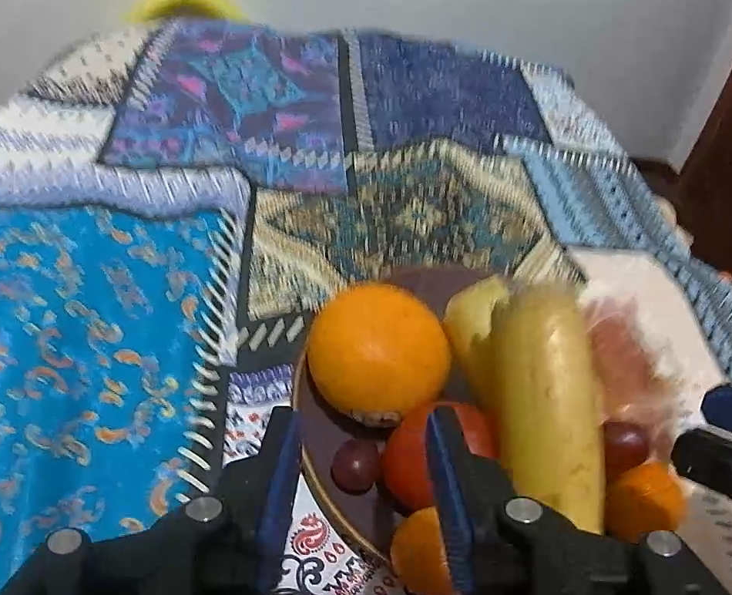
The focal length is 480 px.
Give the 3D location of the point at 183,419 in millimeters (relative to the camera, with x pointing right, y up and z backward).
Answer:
(-80, -54, -193)

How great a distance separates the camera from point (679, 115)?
5.503 ft

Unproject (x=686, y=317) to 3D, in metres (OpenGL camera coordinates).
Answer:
(0.245, -0.015, -0.302)

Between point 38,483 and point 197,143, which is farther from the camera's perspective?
point 197,143

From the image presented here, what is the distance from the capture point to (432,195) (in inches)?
13.60

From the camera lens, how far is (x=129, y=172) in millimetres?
293

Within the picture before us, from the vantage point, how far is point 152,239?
0.867 ft

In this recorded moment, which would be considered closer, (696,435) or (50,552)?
(50,552)

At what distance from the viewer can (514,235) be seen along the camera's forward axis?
13.22 inches

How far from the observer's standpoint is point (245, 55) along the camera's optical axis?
1.354 feet

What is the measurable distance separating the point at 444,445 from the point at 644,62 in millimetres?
1929

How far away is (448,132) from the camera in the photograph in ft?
1.29

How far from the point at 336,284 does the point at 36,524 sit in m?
0.20

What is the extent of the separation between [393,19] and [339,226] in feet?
3.56

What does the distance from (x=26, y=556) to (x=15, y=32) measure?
4.149 feet

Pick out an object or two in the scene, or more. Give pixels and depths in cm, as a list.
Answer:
- colourful cloth (19, 343): 17.8 cm
- grape (358, 466): 17.6 cm
- red-orange fruit (412, 458): 16.3 cm

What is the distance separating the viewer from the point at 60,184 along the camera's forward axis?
0.872 feet

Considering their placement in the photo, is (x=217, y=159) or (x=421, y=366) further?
(x=217, y=159)
